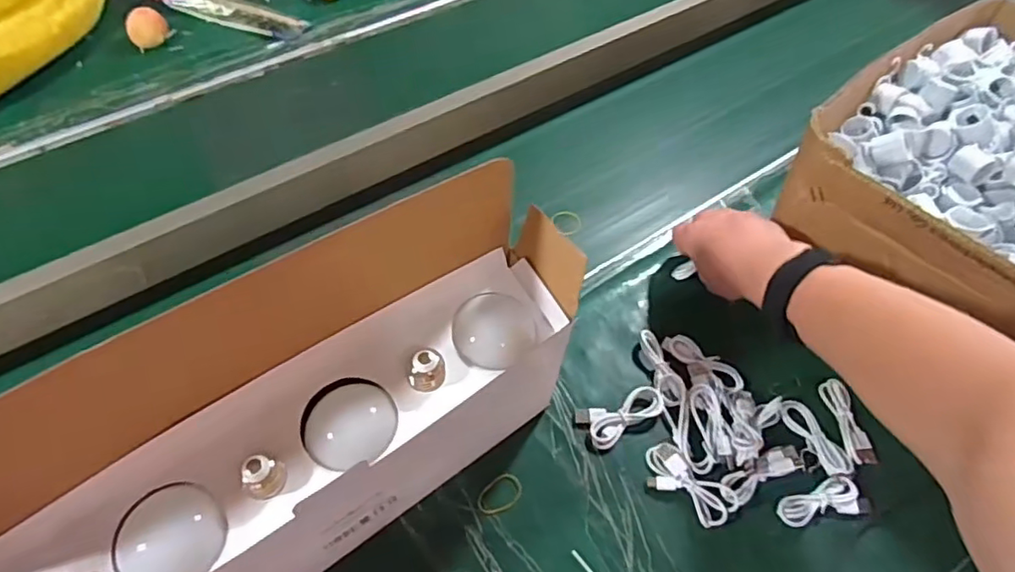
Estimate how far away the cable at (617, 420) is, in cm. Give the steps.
Opposite edges: (575, 423), (660, 392)
Real size ≈ 7.8 cm
Apparent size = √((660 - 575)² + (423 - 392)²) = 90 px
Focal length ≈ 600 px
Depth = focal length · real size / apparent size = 600 · 7.8 / 90 = 52.0 cm
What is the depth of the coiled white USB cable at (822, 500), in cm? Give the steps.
Opposite edges: (776, 510), (860, 492)
Real size ≈ 6.9 cm
Apparent size = √((860 - 776)² + (510 - 492)²) = 86 px
Depth = focal length · real size / apparent size = 600 · 6.9 / 86 = 48.1 cm
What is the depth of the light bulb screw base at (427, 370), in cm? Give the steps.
Opposite edges: (427, 348), (427, 392)
Real size ≈ 2.9 cm
Apparent size = 392 - 348 = 44 px
Depth = focal length · real size / apparent size = 600 · 2.9 / 44 = 39.5 cm
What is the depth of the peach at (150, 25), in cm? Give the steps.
Opposite edges: (124, 28), (169, 28)
Real size ≈ 6.0 cm
Apparent size = 169 - 124 = 45 px
Depth = focal length · real size / apparent size = 600 · 6.0 / 45 = 80.0 cm
